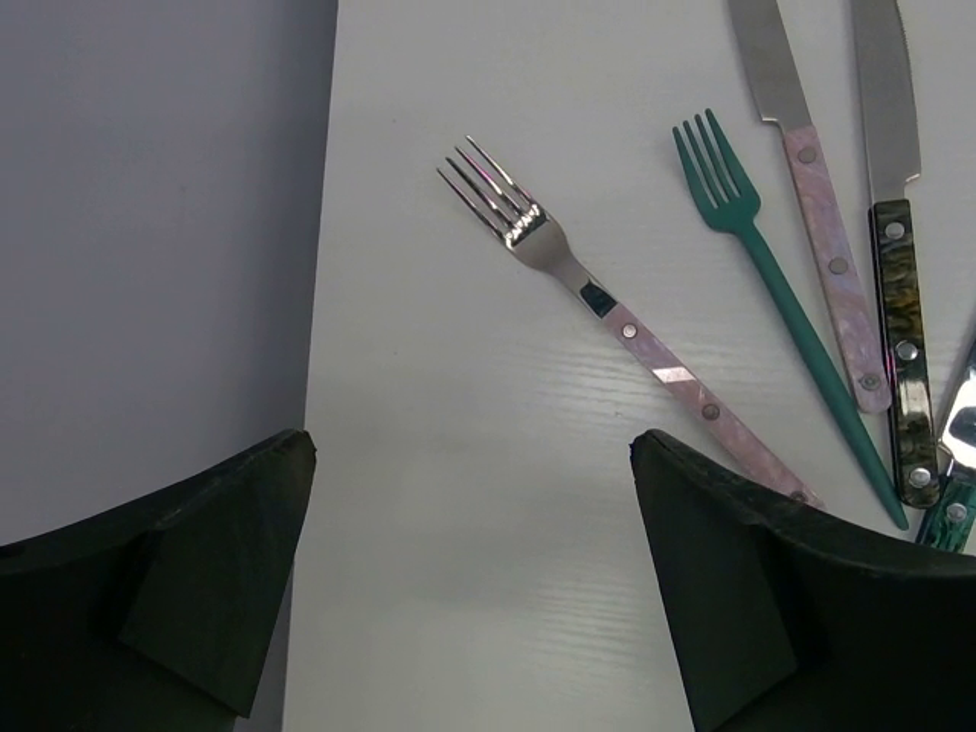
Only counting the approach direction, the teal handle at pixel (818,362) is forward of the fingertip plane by 7 centimeters.
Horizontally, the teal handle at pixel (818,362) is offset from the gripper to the right.
